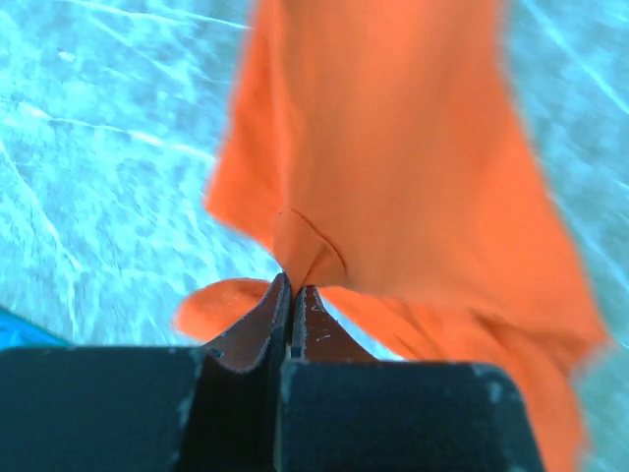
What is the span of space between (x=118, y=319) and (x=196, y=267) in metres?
0.10

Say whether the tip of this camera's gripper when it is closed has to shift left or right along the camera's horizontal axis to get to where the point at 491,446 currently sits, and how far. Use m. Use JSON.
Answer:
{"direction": "right", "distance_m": 0.020}

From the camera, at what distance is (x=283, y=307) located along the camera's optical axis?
10.8cm

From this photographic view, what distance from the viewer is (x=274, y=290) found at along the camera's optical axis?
0.12 m

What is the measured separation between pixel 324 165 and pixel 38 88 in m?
0.28

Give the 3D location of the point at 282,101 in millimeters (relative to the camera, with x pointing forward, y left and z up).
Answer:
(298, 24, 106)

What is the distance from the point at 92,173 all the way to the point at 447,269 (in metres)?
0.32

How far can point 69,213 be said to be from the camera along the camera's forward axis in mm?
363

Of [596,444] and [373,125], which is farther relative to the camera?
[596,444]

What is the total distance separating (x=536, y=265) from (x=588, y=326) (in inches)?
2.55

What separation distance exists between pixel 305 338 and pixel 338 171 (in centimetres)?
22.1

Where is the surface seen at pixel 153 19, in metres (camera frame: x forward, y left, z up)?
(0.320, 0.134, 0.185)

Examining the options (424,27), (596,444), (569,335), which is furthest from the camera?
(596,444)

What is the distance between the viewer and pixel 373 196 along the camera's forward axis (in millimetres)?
294

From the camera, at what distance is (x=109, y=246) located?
0.36 m

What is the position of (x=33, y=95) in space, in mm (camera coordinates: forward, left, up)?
(347, 255, 130)

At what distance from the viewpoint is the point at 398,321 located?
1.055ft

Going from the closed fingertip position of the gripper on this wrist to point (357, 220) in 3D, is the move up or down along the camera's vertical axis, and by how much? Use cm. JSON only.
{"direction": "up", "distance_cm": 3.1}

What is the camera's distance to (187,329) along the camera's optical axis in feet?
1.18

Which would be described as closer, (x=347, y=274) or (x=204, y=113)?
(x=347, y=274)

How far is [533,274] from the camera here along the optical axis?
294mm

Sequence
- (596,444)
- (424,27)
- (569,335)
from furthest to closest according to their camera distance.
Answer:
(596,444) → (569,335) → (424,27)

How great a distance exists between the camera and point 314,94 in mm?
291

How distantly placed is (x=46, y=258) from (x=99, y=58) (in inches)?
7.76

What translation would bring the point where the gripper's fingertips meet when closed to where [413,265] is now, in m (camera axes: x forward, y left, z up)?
(0.152, -0.084, -0.004)

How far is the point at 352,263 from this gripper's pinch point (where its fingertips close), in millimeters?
151

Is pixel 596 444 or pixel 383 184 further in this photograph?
pixel 596 444
